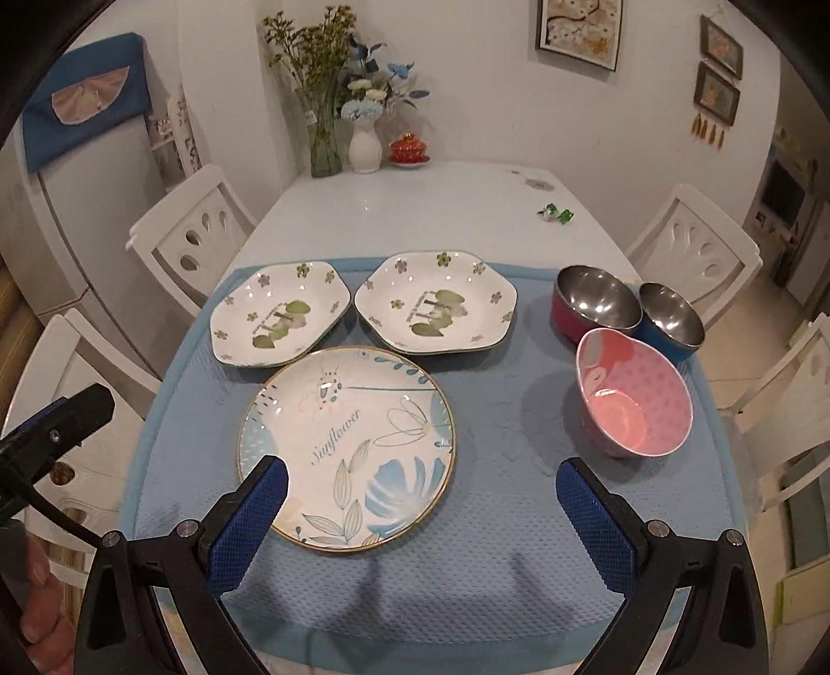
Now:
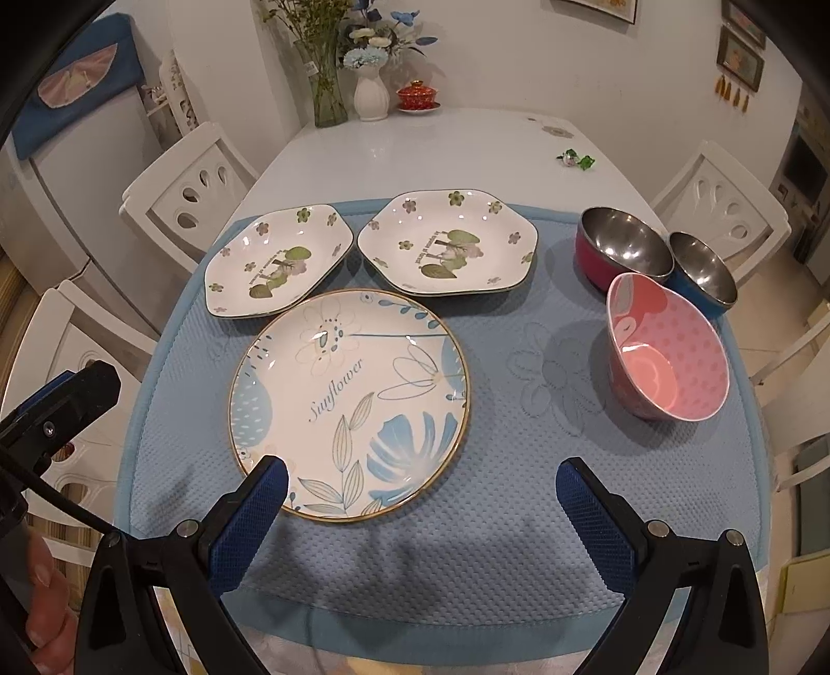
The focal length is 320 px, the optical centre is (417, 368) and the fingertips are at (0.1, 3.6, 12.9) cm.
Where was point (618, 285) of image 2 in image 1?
[587, 341]
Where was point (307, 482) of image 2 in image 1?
[311, 518]
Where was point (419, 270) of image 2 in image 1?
[409, 329]
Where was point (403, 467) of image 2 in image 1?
[397, 504]
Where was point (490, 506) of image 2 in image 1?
[475, 537]
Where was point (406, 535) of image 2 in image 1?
[401, 564]
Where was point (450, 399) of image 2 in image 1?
[438, 446]
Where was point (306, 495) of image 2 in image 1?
[311, 529]
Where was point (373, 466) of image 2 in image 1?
[370, 503]
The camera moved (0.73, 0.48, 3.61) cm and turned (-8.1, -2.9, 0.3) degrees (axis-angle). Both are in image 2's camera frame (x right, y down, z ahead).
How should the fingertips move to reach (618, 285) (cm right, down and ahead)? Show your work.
Match in image 1: (587, 341)
Lens distortion: too large to triangulate
Depth ~ 22.5 cm
Right of the camera ~ 17.0 cm
Down from the camera ~ -6.9 cm
Offset = (right, down, depth) - fingertips = (17.0, -6.9, 22.5) - (0.1, 3.6, 12.9) = (16.9, -10.5, 9.6) cm
Between the fingers? no
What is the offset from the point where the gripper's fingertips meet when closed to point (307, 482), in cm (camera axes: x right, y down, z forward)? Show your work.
Match in image 1: (311, 518)
Lens distortion: too large to triangulate
Depth ~ 22.4 cm
Right of the camera ~ -8.5 cm
Down from the camera ~ 8.8 cm
Offset = (right, down, depth) - fingertips = (-8.5, 8.8, 22.4) - (0.1, 3.6, 12.9) = (-8.6, 5.2, 9.5) cm
Between the fingers? no
